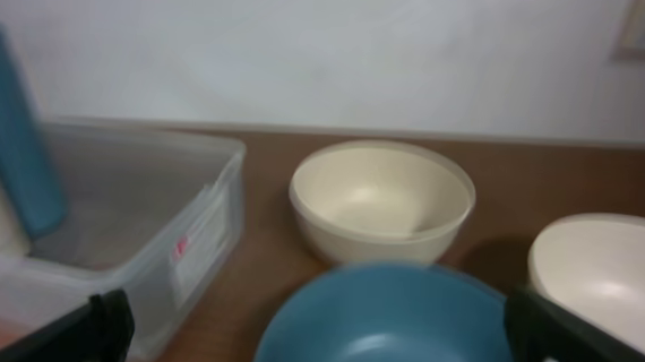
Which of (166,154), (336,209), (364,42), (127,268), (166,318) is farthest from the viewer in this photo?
(364,42)

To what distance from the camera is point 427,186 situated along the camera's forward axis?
41.1 centimetres

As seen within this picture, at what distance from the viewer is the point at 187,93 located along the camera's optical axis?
63.3 centimetres

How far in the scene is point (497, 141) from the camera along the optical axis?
592 millimetres

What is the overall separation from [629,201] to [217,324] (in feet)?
1.596

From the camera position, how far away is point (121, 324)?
89 mm

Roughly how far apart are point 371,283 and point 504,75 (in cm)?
45.3

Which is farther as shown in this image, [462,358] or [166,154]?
[166,154]

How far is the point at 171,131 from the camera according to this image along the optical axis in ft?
2.054

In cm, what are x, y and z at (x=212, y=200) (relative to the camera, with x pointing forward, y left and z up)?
(28.5, 8.7, -1.5)

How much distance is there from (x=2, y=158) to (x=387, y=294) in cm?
37.0

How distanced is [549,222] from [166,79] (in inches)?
23.80

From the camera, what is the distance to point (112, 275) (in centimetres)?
20.5

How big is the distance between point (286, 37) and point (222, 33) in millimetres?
105

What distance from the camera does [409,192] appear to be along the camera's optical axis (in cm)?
42.6

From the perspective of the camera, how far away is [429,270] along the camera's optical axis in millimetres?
257

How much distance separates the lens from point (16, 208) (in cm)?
36.6

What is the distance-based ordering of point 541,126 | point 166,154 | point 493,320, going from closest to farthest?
point 493,320 < point 166,154 < point 541,126

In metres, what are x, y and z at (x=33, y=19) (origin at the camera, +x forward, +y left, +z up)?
(0.593, 0.490, 0.273)

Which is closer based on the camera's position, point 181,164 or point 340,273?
point 340,273

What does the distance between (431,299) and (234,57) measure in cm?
48.9

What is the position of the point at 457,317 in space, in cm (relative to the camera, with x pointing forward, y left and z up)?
(25.3, -9.1, -9.2)

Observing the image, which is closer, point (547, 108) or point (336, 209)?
point (336, 209)
